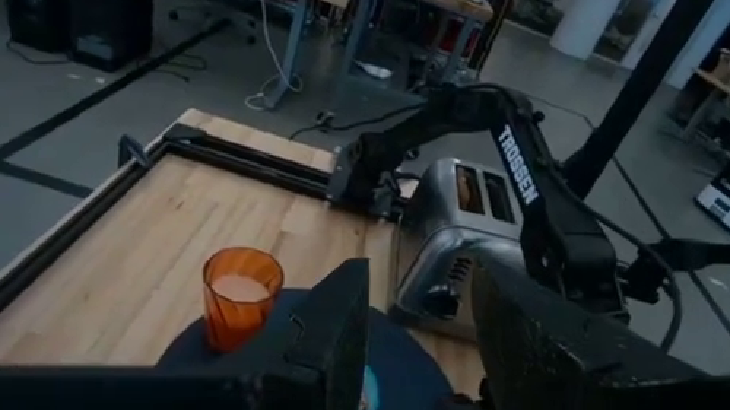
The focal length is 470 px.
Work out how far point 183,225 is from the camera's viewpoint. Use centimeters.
Approx. 75.0 centimeters.
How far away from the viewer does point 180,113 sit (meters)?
Approx. 2.735 meters.
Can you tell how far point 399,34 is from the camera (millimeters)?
Approx. 3631 millimeters.
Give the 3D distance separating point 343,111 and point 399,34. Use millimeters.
Approx. 861 millimeters.
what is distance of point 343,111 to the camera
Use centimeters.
Approx. 328.7 centimeters.
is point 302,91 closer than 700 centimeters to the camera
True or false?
True.
